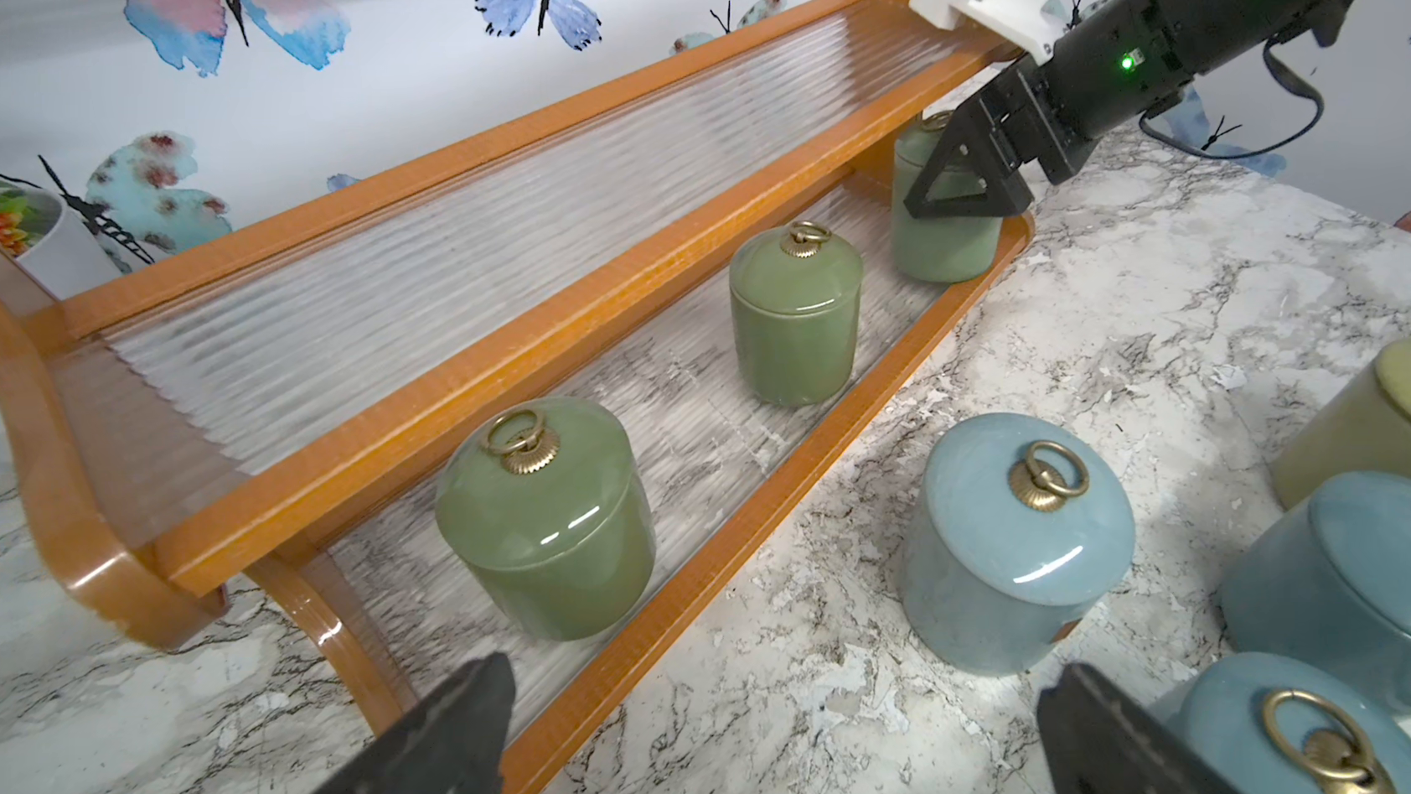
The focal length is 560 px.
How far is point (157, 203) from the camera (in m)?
0.419
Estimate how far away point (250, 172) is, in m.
0.441
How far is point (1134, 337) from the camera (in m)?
0.403
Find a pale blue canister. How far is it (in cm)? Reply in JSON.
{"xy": [1300, 743], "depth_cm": 16.6}
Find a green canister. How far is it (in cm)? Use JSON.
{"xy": [546, 526], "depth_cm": 20.3}
